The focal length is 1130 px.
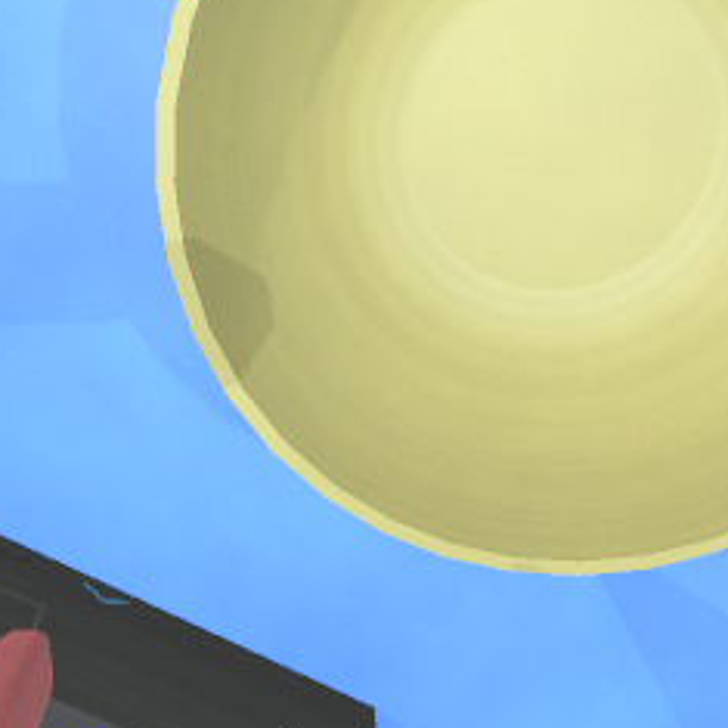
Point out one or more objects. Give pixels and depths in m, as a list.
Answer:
- bowl (618, 100): 0.225 m

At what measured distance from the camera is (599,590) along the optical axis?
0.266m

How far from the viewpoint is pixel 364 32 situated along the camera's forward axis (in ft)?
0.706

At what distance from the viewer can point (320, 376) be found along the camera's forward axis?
21.7 centimetres

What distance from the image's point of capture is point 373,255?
0.230m

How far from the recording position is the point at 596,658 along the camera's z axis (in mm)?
272
